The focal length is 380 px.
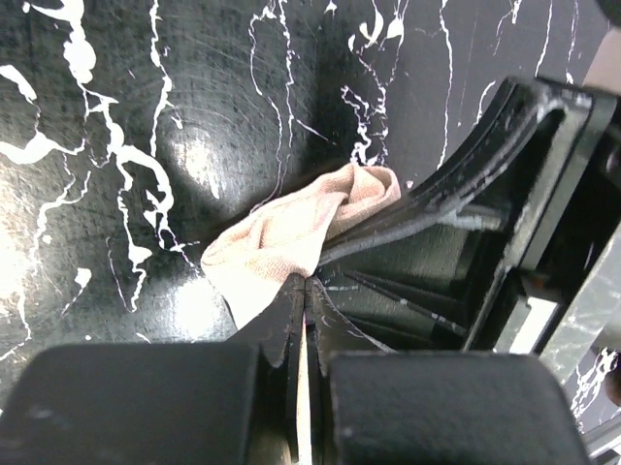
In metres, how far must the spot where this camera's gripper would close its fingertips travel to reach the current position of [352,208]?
0.036

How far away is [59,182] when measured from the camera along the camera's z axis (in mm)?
129

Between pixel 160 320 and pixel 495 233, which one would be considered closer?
pixel 495 233

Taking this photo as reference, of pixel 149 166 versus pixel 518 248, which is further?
pixel 149 166

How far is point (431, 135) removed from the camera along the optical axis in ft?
0.644

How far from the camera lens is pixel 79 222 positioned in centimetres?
13.5

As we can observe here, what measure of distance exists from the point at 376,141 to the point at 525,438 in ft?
0.544

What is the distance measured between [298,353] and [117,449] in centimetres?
4.9

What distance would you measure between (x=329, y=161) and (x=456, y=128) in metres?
0.079

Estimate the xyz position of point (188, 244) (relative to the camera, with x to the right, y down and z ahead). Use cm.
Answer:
(-5.1, 0.3, 15.6)

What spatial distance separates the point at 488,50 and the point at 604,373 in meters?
0.379

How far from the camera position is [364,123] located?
6.94 inches

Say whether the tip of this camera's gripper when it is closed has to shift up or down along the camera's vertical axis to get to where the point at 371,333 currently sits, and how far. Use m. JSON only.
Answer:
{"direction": "down", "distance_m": 0.018}

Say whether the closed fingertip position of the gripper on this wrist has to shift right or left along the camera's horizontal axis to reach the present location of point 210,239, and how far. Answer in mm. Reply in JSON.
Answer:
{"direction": "left", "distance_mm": 41}

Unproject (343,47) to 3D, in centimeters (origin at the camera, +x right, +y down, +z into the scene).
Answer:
(1.4, -8.1, 16.1)

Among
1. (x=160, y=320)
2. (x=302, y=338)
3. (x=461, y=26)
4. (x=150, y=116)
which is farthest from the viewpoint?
(x=461, y=26)

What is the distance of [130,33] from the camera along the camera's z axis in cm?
12.6

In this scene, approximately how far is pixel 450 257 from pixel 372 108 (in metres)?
0.085

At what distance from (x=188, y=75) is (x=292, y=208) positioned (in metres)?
0.063

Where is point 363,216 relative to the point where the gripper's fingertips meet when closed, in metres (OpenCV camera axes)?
(0.023, -0.027, 0.003)

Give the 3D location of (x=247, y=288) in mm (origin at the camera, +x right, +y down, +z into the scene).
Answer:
(-25, 21, 149)

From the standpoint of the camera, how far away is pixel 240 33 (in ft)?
0.463

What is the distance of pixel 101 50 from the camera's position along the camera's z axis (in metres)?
0.124

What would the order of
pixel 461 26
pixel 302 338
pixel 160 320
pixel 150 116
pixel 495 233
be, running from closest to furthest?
pixel 302 338, pixel 495 233, pixel 150 116, pixel 160 320, pixel 461 26

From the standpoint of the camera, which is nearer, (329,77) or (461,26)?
(329,77)

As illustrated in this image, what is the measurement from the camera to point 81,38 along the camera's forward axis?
0.394 feet

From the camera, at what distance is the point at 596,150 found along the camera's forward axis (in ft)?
0.293
